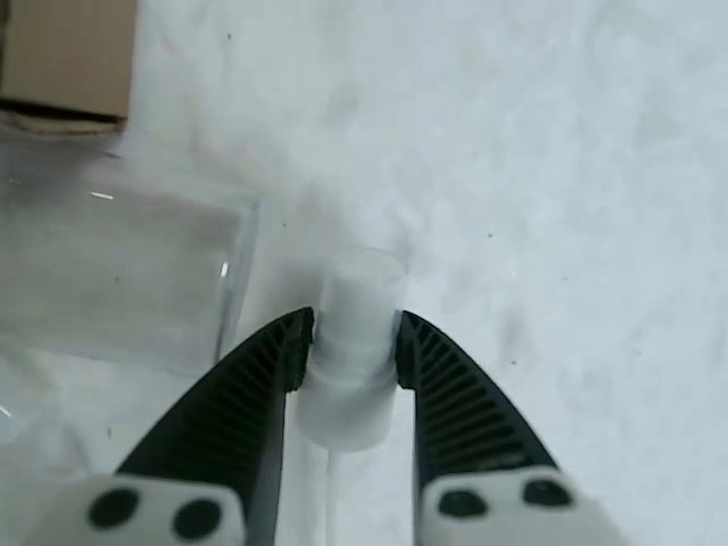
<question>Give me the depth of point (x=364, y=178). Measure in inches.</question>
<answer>Approximately 5.5in.</answer>
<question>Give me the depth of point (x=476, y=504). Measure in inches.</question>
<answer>Approximately 3.1in.</answer>
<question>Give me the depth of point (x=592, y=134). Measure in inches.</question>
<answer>Approximately 5.6in.</answer>
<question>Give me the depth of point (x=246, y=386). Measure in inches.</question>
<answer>Approximately 4.1in.</answer>
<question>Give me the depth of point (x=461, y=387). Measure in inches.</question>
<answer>Approximately 4.1in.</answer>
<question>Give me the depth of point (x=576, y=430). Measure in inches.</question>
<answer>Approximately 6.0in.</answer>
